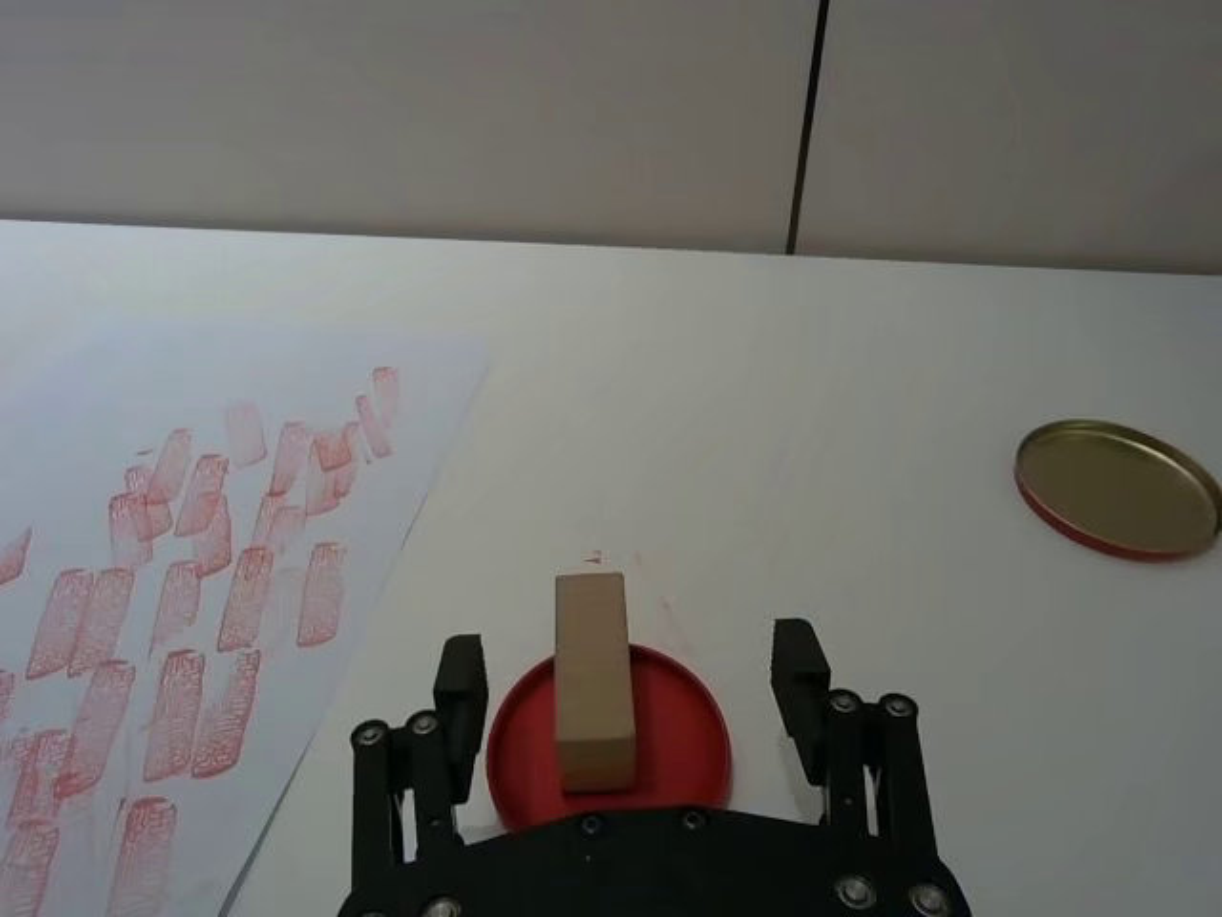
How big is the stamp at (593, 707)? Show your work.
Physical size: about 5.4 cm
Endpoints: (586, 574), (599, 791)
Apparent size = sqrt((599 - 586)^2 + (791 - 574)^2) = 217 px
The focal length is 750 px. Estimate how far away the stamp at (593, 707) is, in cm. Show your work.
Distance = focal length * physical size / apparent size = 750 * 5.4 / 217 = 18.7 cm
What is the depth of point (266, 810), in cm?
20.0
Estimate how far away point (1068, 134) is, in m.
0.329
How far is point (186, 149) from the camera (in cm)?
40.1
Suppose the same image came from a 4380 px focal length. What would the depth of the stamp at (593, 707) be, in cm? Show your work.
Distance = focal length * physical size / apparent size = 4380 * 5.4 / 217 = 109.0 cm
